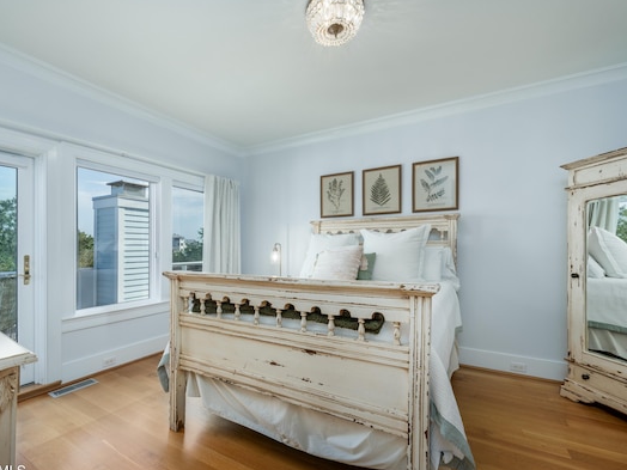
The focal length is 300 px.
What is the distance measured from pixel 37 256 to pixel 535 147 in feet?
13.6

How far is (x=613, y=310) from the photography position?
6.80 feet

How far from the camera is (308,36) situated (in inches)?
77.8

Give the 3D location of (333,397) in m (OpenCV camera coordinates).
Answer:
(0.08, 0.71, 1.31)

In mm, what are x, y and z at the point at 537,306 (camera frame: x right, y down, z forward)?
(1877, 607, 2610)

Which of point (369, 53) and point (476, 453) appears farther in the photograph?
point (369, 53)

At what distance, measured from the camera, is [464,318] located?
2864 millimetres

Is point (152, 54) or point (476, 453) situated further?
point (152, 54)

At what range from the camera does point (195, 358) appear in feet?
5.58

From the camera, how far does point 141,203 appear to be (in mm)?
3071

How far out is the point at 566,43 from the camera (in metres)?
2.11

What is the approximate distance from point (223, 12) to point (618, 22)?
2.38 m

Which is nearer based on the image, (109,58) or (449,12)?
(449,12)

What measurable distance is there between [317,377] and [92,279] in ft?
7.94

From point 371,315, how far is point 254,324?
617 millimetres

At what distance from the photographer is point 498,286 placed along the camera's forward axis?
2.75m

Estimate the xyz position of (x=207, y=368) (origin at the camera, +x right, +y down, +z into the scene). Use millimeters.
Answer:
(-599, 753, 1656)

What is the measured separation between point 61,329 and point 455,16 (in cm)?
354

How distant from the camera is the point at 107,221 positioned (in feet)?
9.10

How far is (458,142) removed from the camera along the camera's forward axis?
9.65 feet

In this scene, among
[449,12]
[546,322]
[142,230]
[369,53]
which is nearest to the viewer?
[449,12]

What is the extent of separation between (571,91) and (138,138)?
12.5 feet

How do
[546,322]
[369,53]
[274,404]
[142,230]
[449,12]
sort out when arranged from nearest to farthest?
[274,404], [449,12], [369,53], [546,322], [142,230]
